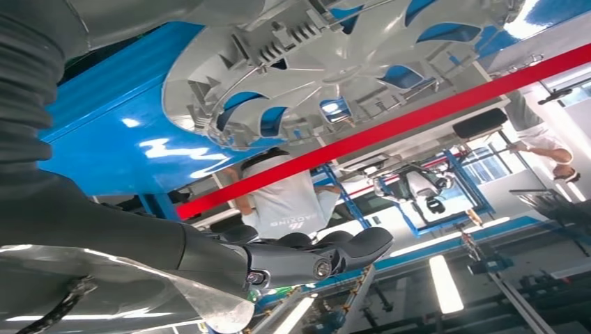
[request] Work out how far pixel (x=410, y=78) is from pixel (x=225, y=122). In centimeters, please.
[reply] 26 cm
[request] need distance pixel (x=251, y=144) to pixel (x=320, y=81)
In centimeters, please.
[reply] 10 cm
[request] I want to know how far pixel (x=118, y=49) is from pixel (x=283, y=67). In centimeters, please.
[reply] 12 cm
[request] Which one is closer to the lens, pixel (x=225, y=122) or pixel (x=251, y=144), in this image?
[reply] Pixel (x=225, y=122)
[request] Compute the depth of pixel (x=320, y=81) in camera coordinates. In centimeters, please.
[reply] 31 cm
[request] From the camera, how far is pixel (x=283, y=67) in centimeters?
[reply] 26 cm
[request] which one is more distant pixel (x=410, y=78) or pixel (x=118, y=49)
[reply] Pixel (x=410, y=78)
